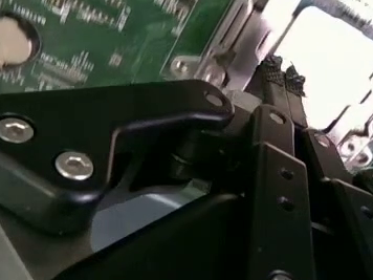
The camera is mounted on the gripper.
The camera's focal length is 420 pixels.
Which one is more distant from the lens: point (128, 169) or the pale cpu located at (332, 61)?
The pale cpu located at (332, 61)
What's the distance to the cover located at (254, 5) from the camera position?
15.1cm
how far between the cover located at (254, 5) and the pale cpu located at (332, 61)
3.8cm
